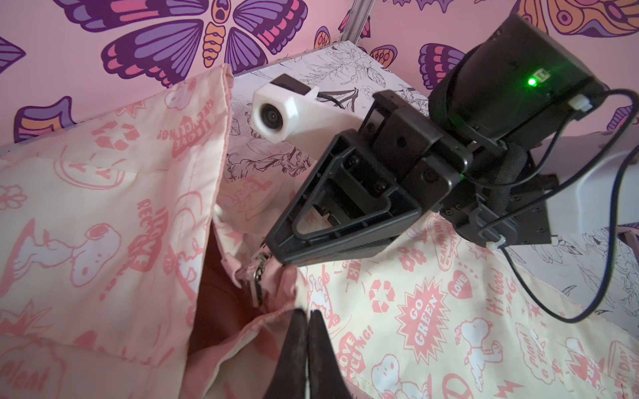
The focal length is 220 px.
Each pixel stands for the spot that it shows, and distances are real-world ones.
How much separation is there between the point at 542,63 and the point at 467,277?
0.236 m

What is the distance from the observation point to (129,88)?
258mm

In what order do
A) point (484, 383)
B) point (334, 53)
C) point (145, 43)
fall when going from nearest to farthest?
point (484, 383)
point (145, 43)
point (334, 53)

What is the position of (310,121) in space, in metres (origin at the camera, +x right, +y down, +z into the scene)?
(0.000, -0.052, 0.167)

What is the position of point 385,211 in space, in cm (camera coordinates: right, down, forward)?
(4.0, 0.8, 11.9)

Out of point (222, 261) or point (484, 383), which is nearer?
point (222, 261)

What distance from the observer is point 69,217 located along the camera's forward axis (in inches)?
6.25

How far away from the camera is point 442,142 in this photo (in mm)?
118

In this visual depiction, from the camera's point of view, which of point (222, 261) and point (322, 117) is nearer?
point (222, 261)

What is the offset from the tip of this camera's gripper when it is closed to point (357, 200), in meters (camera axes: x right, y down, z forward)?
(0.027, -0.048, 0.037)

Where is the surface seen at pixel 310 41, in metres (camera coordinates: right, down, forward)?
(0.001, -0.303, 0.469)

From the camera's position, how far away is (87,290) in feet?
0.471

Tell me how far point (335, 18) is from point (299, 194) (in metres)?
0.527

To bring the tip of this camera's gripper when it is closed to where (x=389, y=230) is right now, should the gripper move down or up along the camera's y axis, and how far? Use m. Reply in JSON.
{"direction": "up", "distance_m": 0.033}

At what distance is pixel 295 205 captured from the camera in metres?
0.115

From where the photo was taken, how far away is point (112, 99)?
0.251m

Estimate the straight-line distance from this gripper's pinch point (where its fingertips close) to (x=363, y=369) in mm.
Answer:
126

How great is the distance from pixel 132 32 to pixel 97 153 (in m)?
0.136

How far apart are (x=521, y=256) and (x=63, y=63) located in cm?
57.7

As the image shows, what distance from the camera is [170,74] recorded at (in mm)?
287

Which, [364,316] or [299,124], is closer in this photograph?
[299,124]

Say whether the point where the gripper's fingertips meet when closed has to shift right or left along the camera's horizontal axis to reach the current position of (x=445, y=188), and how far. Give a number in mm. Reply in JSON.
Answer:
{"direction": "right", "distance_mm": 67}

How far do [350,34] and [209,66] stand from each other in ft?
1.297

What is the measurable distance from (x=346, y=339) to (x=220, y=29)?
376mm

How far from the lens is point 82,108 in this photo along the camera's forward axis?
234mm

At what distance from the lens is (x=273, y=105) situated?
16.1 centimetres

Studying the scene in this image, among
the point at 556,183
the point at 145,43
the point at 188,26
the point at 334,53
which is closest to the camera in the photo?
the point at 556,183
